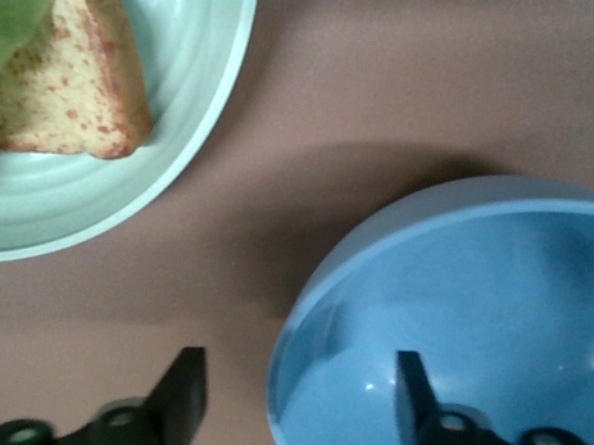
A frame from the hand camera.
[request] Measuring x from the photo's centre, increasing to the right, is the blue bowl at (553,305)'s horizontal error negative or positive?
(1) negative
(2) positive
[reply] 2
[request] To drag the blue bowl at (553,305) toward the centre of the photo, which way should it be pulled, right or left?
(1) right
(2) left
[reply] 2
